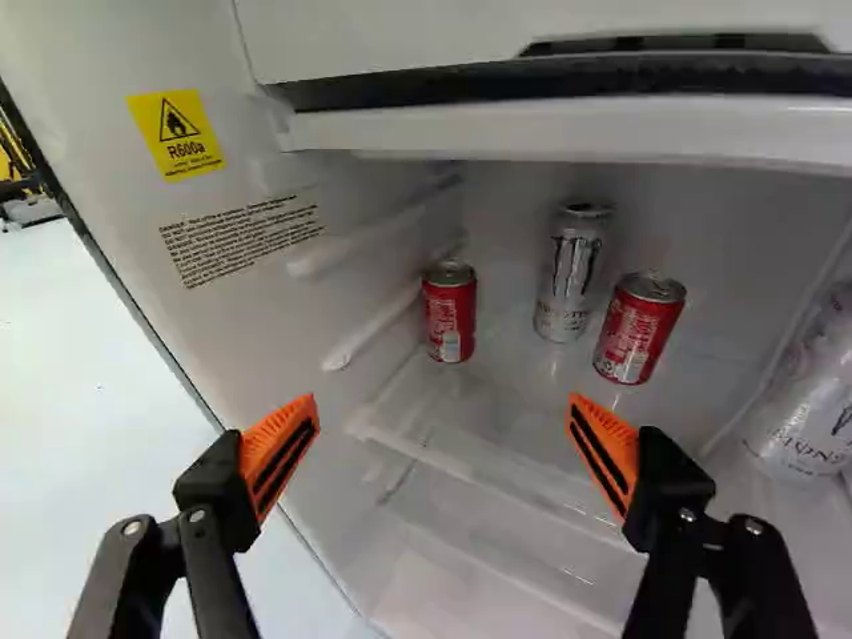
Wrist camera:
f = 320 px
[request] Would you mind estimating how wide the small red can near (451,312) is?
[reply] 54 mm
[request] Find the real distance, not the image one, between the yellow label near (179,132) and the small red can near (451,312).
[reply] 234 mm
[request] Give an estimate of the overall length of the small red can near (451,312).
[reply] 111 mm
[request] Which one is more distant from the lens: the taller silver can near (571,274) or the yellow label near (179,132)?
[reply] The taller silver can
